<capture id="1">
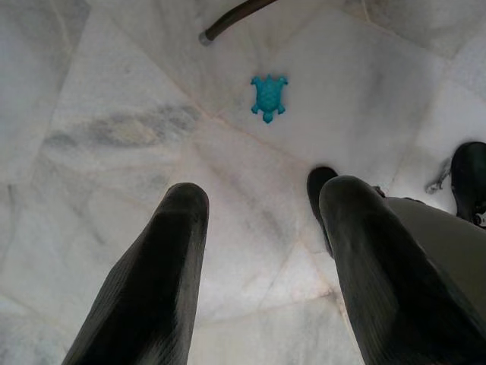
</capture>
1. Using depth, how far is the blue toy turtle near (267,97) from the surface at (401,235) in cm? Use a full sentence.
The distance from the blue toy turtle near (267,97) to the surface at (401,235) is 55.9 cm.
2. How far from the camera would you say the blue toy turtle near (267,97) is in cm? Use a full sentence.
The picture puts the blue toy turtle near (267,97) at a depth of 59.9 cm.
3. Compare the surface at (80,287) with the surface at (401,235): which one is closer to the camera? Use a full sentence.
Of the surface at (80,287) and the surface at (401,235), the camera is closer to the surface at (401,235).
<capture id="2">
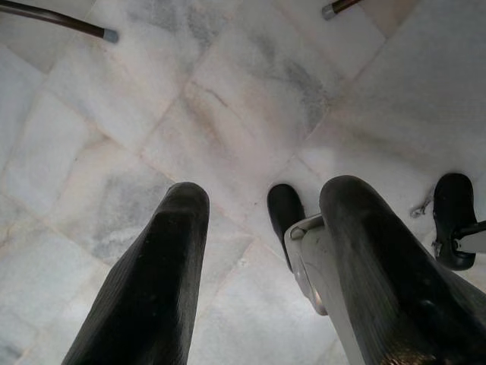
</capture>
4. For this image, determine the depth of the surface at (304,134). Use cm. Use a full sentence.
The range from the camera to the surface at (304,134) is 64.0 cm.
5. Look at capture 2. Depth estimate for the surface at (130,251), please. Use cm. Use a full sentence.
The distance between the lens and the surface at (130,251) is 6.8 cm.
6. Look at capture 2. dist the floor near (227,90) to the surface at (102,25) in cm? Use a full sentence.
Going straight from the floor near (227,90) to the surface at (102,25) covers 31.1 cm.
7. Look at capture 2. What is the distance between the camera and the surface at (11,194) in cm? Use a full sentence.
The estimated depth of the surface at (11,194) from the camera is 70.2 cm.
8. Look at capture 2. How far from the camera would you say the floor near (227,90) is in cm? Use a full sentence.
The camera's distance to the floor near (227,90) comes out to 64.8 cm.
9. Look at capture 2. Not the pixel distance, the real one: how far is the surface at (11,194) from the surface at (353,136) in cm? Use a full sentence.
The estimated distance from the surface at (353,136) to the surface at (11,194) is 76.9 cm.
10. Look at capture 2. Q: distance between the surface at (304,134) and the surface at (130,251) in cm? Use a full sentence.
A straight line from the surface at (304,134) to the surface at (130,251) would be 60.1 cm long.
